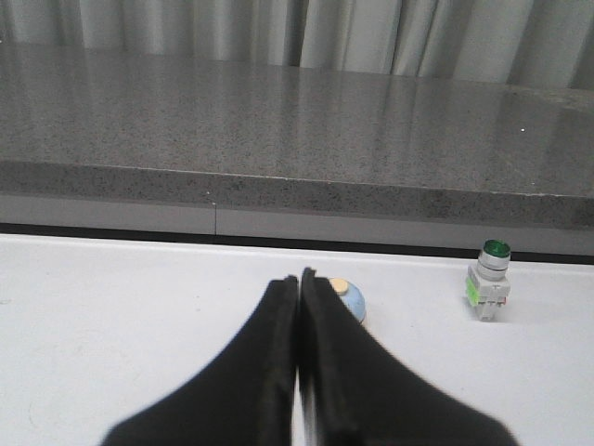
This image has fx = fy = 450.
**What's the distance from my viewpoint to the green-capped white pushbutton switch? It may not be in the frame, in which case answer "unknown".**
44.9 cm

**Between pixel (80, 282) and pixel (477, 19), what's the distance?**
100.4 cm

